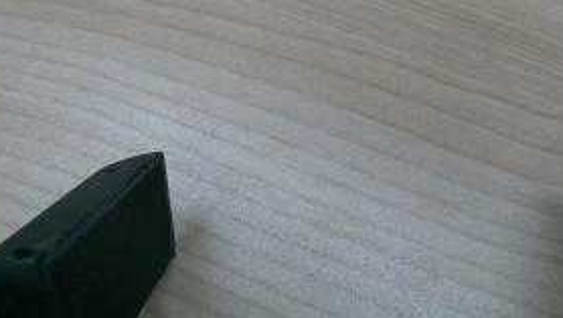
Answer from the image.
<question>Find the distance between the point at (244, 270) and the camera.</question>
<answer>The depth at the point at (244, 270) is 4 inches.</answer>
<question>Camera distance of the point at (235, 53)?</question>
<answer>The depth of the point at (235, 53) is 5 inches.</answer>
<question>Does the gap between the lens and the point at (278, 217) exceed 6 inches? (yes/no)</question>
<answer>No.</answer>
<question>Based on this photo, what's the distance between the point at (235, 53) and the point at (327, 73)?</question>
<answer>The point at (235, 53) and the point at (327, 73) sit about 1 inch from each other.</answer>
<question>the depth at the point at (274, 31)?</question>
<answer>The estimated depth of the point at (274, 31) from the camera is 5 inches.</answer>
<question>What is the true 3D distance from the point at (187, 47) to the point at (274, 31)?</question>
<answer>The real-world distance between the point at (187, 47) and the point at (274, 31) is approximately 1 inch.</answer>
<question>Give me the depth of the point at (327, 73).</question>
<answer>In this image, the depth of the point at (327, 73) is roughly 5 inches.</answer>
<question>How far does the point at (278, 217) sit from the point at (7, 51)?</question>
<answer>The direct distance between the point at (7, 51) and the point at (278, 217) works out to 4 inches.</answer>
